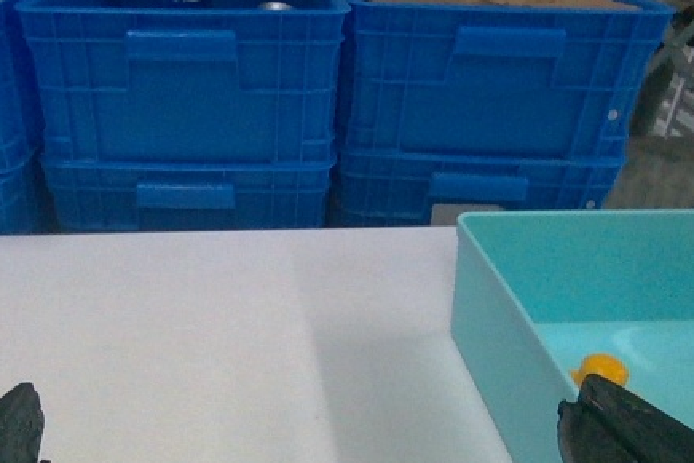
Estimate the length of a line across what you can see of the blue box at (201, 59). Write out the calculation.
True size ≈ 29.0 cm
Edges: (35, 59), (337, 59)
Size in the image = 337 - 35 = 302 px
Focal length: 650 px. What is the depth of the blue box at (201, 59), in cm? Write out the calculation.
Depth = focal length × true size / size in the image = 650 × 29.0 / 302 = 62.4 cm
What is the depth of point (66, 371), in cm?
47.5
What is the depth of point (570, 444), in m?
0.105
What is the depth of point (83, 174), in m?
0.680
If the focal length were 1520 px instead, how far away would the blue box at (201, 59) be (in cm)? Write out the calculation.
Depth = focal length × true size / size in the image = 1520 × 29.0 / 302 = 146.0 cm
